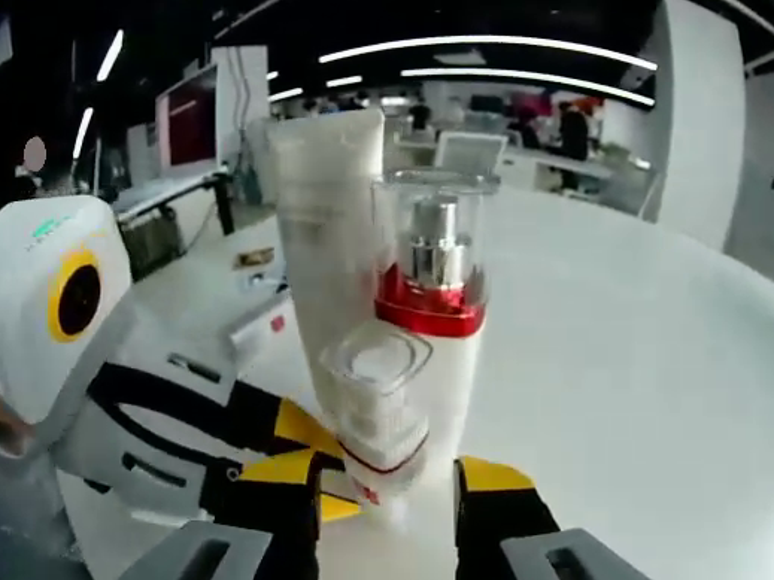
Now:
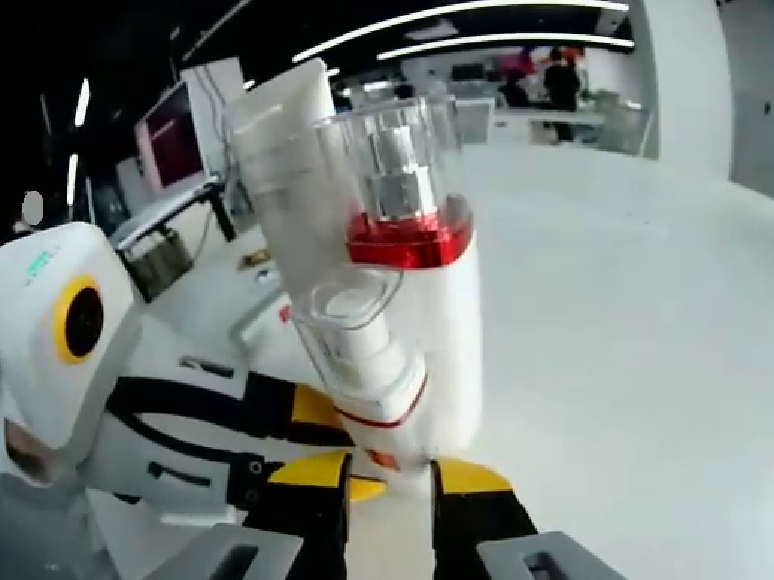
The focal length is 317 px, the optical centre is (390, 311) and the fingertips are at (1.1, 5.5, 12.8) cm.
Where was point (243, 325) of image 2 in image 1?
[235, 328]
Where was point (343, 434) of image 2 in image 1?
[330, 458]
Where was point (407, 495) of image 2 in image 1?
[379, 526]
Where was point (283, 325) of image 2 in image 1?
[274, 334]
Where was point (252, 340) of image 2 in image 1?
[242, 345]
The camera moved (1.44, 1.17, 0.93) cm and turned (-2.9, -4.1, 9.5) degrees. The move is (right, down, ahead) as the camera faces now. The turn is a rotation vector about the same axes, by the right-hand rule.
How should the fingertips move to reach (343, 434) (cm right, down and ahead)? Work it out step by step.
Match in image 1: (330, 458)
Lens distortion: small
With the camera's turn undone = (330, 458) rotated by (2.9, 4.1, -9.5) degrees = (377, 444)
Shift in x = 377 - 343 = 34 px
Pixels from centre = 377 - 390 = -13 px
Depth = (focal length × move right - pixels from centre × move ahead) / shift = (317 × 1.44 - (-13) × 0.93) / 34 = (456.48 - (-12.09)) / 34 = 468.57 / 34 = 13.8 cm
Right of the camera ≈ -2.2 cm
Down from the camera ≈ 5.7 cm
From the fingertips = (right, down, depth) - fingertips = (-2.2, 5.7, 13.8) - (1.1, 5.5, 12.8) = (-3.3, 0.2, 1.0) cm
If I closed now, would that point be between the fingertips? maybe
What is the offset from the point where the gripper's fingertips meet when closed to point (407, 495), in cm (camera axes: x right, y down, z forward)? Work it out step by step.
Match in image 1: (379, 526)
Lens distortion: noticeable, but triangulation still works here
With the camera's turn undone = (379, 526) rotated by (2.9, 4.1, -9.5) degrees = (435, 501)
Shift in x = 435 - 407 = 28 px
Pixels from centre = 435 - 390 = 45 px
Depth = (focal length × move right - pixels from centre × move ahead) / shift = (317 × 1.44 - 45 × 0.93) / 28 = (456.48 - 41.85) / 28 = 414.63 / 28 = 14.8 cm
Right of the camera ≈ 0.9 cm
Down from the camera ≈ 9.8 cm
From the fingertips = (right, down, depth) - fingertips = (0.9, 9.8, 14.8) - (1.1, 5.5, 12.8) = (-0.2, 4.3, 2.0) cm
If I closed now, would that point be between the fingertips? no
